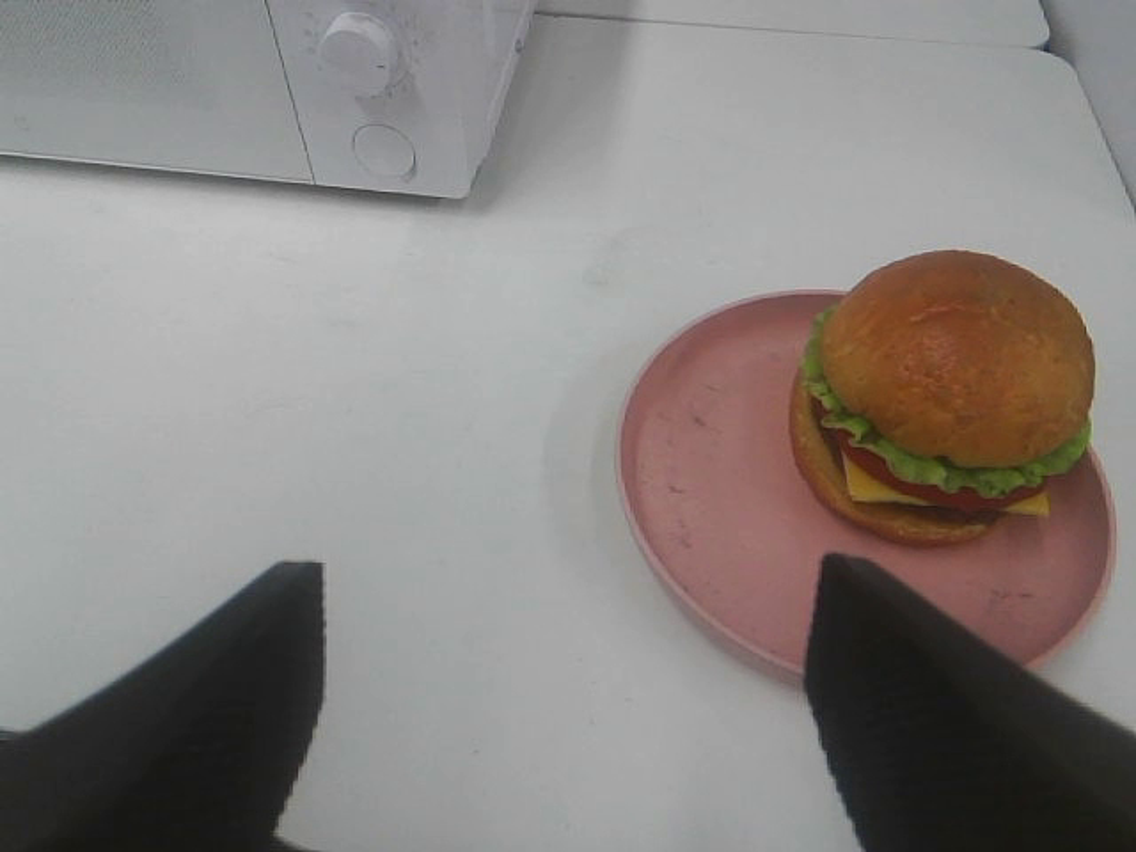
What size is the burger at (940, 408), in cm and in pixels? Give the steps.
Real span ~ 12.1 cm
Endpoints: (929, 543), (954, 251)
Apparent span = sqrt((954 - 929)**2 + (543 - 251)**2) = 293 px
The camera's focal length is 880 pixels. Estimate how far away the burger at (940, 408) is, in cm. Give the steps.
Distance = focal length * real span / apparent span = 880 * 12.1 / 293 = 36.3 cm
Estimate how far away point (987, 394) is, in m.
0.335
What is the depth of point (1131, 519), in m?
0.413
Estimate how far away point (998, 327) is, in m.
0.338
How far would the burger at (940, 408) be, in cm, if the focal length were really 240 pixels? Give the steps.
Distance = focal length * real span / apparent span = 240 * 12.1 / 293 = 9.9 cm
